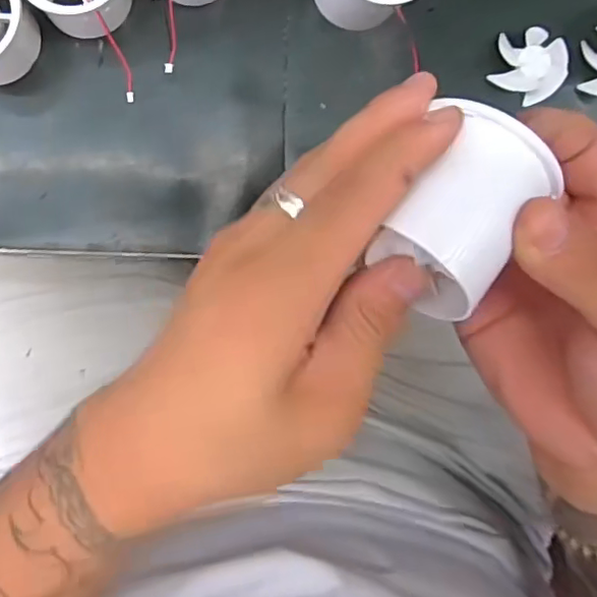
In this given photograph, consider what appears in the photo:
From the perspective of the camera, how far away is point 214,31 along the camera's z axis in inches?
11.60

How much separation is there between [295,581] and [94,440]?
0.13 metres

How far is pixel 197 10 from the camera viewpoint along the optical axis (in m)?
0.29

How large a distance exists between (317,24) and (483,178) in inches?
6.97

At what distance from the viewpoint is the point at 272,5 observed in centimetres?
29.9

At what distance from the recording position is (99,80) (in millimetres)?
285

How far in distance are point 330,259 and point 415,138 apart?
43mm

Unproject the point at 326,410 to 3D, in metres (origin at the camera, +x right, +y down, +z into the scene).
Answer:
(0.007, 0.031, 0.186)

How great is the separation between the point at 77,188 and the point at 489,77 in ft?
0.80

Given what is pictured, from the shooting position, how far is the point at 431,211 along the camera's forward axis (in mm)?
174

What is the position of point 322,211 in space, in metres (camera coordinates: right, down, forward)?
(0.006, -0.027, 0.167)

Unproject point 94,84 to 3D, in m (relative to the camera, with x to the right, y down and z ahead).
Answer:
(-0.113, -0.118, 0.285)

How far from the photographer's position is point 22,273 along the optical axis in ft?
1.35

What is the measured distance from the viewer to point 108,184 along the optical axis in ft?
0.98

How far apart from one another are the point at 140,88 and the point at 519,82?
21.2 cm

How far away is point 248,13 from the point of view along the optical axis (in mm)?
297

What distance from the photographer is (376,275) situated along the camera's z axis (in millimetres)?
192
